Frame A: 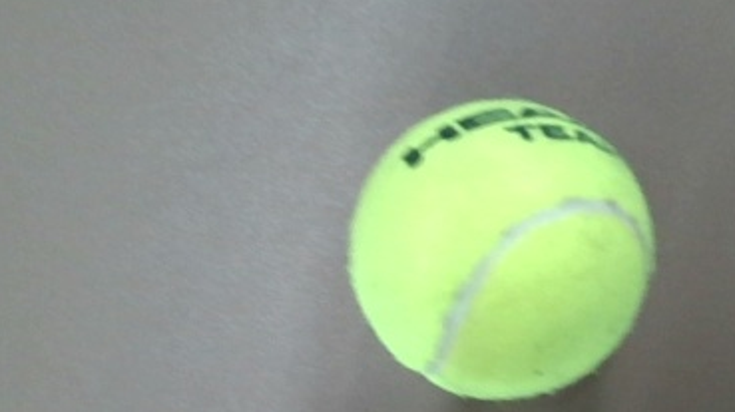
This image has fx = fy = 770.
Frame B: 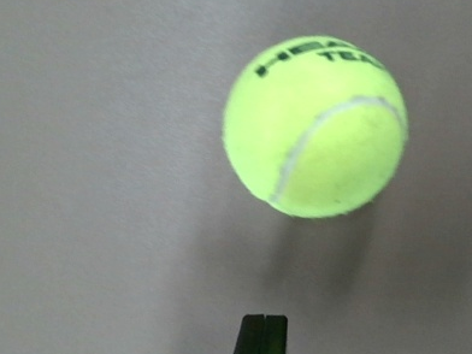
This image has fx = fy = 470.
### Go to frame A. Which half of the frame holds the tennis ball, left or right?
right

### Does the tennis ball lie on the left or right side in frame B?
right

